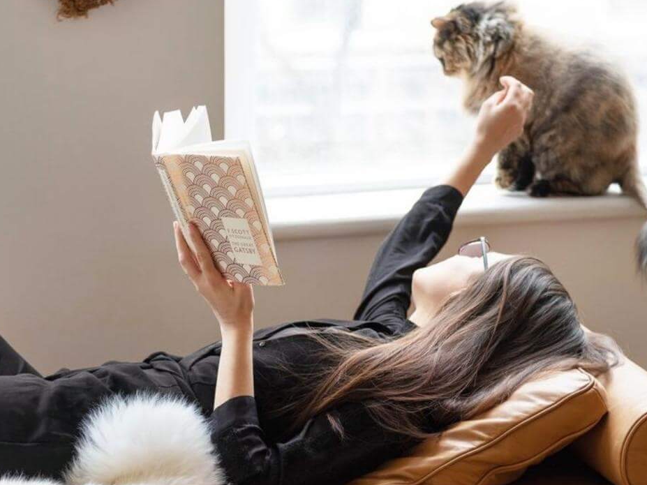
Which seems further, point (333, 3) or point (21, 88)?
point (333, 3)

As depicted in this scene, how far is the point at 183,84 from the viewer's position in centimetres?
275

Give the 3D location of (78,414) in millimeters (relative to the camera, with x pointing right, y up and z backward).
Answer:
(-381, -266, -2147)

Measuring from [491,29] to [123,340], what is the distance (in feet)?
3.26

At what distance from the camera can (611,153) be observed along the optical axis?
2960 mm

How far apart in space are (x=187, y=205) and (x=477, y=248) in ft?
1.89

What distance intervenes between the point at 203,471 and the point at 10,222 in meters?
0.90

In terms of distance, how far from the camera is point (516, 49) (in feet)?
9.67

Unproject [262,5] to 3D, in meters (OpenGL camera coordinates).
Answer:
(-0.14, 0.53, -3.19)

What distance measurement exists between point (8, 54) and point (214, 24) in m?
0.40

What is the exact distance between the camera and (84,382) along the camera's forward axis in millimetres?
2188

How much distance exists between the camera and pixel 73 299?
2.79 metres

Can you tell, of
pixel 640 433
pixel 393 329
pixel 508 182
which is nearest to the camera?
pixel 640 433

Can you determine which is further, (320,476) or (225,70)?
(225,70)

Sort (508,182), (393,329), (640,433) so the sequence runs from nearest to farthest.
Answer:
(640,433) < (393,329) < (508,182)

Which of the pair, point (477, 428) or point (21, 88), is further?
point (21, 88)

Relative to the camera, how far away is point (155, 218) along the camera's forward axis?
110 inches

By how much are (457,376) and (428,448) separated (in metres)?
0.13

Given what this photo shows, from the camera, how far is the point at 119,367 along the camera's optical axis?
2294 millimetres

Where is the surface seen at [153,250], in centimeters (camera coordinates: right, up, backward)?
(-34, -2, -280)

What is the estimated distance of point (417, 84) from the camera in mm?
3277

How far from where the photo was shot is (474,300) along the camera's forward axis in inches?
87.5

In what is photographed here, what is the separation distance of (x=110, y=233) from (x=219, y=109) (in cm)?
33
